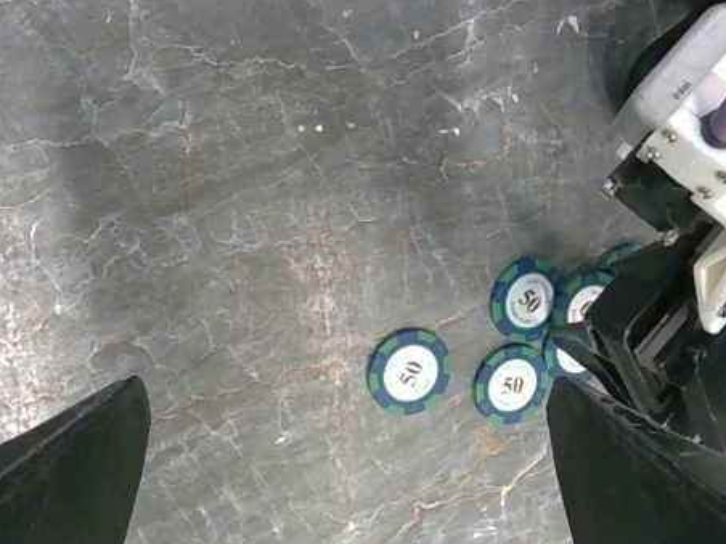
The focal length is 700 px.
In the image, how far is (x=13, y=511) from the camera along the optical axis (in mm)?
87

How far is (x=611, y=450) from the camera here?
0.11 metres

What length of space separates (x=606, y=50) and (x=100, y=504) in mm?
291

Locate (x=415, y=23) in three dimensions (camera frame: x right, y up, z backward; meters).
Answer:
(0.021, 0.100, -0.286)

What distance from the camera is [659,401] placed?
22.3 cm

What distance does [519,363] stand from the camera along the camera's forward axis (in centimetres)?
33.2

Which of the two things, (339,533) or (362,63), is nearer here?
(362,63)

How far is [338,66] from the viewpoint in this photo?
278mm

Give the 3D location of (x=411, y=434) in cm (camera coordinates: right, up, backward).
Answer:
(2.3, -7.6, -32.2)

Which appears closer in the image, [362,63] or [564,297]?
[362,63]

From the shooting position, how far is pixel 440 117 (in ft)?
0.97

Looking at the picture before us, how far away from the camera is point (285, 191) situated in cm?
28.0

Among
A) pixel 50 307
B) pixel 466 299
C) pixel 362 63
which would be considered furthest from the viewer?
pixel 466 299

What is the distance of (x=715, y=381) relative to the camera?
211 millimetres

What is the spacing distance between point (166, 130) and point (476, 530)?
241 mm

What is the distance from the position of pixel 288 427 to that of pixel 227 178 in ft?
0.36

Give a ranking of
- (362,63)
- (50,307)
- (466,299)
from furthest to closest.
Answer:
(466,299) → (362,63) → (50,307)

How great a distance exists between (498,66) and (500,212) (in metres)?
0.06

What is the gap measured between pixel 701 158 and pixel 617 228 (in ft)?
0.64

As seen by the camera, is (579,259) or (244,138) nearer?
(244,138)

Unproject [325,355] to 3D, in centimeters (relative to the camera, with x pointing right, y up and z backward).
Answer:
(-1.6, -3.6, -29.9)

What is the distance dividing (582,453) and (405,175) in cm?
18.8

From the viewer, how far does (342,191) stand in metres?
0.29
